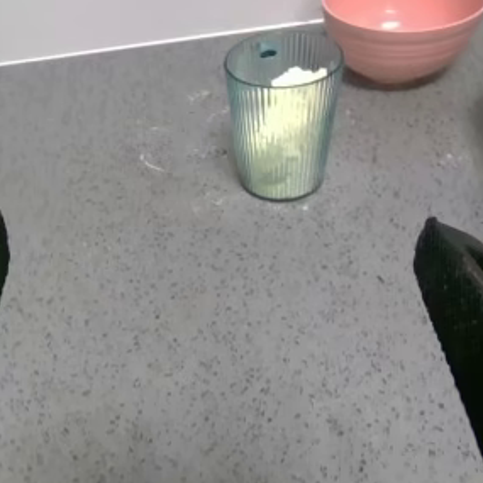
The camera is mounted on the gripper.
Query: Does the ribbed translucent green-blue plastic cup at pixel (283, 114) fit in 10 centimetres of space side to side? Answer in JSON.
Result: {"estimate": true}
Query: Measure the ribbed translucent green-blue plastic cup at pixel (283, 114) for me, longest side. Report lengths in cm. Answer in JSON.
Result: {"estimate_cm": 12.8}
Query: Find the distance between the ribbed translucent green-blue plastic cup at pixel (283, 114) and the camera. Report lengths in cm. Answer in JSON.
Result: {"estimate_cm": 38.0}
